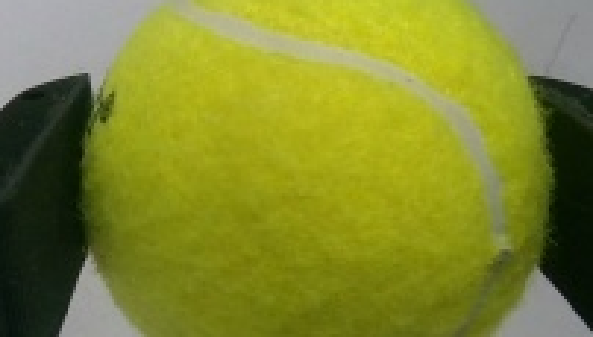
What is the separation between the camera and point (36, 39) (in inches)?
9.48

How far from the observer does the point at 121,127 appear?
6.8cm

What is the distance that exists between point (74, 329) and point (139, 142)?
136mm

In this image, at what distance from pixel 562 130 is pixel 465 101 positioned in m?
0.040

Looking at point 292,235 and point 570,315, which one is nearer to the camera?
point 292,235

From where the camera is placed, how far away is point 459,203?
0.203 ft

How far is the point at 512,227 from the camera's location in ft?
0.219

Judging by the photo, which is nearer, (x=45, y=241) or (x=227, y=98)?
(x=227, y=98)

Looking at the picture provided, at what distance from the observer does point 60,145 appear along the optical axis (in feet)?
0.287

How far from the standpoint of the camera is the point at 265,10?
6.4cm

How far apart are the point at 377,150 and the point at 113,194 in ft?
0.098

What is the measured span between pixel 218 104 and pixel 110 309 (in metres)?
0.144

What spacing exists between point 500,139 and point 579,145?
1.35 inches

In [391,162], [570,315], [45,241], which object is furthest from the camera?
[570,315]

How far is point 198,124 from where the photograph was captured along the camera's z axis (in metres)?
0.062

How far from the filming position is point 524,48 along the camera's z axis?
0.297 m

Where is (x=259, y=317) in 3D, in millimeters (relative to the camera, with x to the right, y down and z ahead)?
(-4, 15, 63)

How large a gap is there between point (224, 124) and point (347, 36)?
0.015m

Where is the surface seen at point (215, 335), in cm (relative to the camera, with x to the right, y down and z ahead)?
(-0.8, 1.7, 6.5)

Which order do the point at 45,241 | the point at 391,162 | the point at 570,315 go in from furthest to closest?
the point at 570,315
the point at 45,241
the point at 391,162

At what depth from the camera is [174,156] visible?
62 millimetres

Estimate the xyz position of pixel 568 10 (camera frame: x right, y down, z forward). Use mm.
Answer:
(133, -78, 320)
